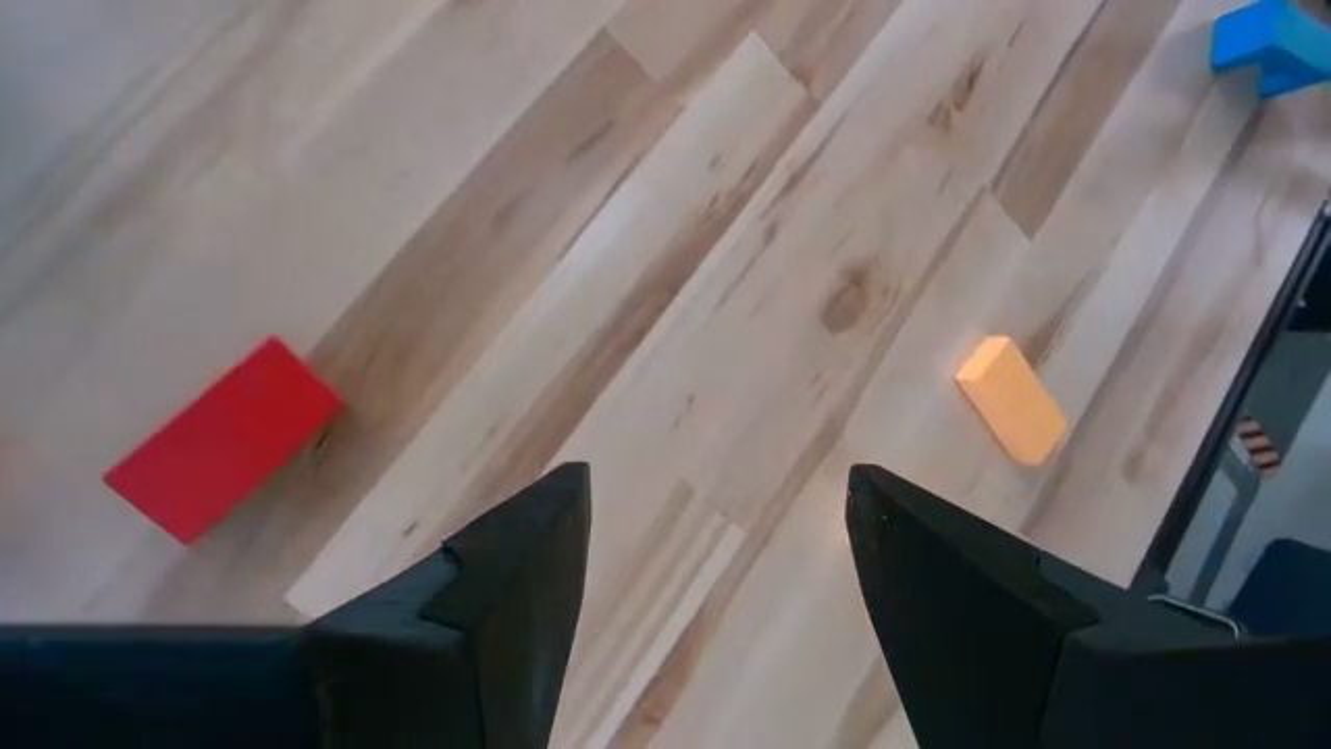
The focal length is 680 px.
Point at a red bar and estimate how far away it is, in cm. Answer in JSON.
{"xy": [221, 440], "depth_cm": 19.9}
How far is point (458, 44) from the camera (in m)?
0.235
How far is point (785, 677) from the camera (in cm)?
29.3
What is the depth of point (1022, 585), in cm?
6.8
